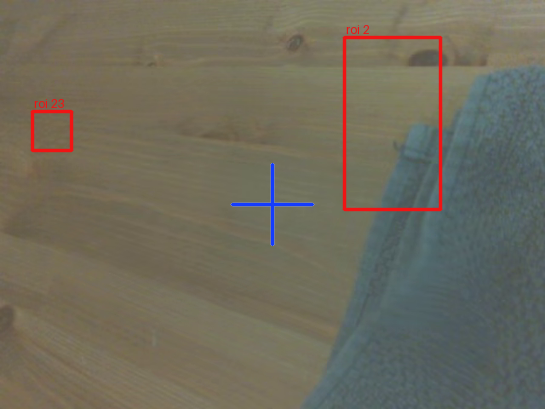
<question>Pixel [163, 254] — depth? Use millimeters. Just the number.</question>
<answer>315</answer>
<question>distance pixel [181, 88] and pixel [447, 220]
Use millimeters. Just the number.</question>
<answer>201</answer>
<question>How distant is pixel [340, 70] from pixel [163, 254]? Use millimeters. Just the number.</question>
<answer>148</answer>
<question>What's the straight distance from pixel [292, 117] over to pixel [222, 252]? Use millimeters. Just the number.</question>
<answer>85</answer>
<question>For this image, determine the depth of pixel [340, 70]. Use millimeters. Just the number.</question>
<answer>280</answer>
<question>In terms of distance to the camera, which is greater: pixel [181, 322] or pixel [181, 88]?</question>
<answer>pixel [181, 88]</answer>
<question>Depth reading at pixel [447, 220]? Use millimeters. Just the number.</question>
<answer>217</answer>
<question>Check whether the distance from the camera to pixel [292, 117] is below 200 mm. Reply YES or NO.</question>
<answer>NO</answer>
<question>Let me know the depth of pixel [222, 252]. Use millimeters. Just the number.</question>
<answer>292</answer>
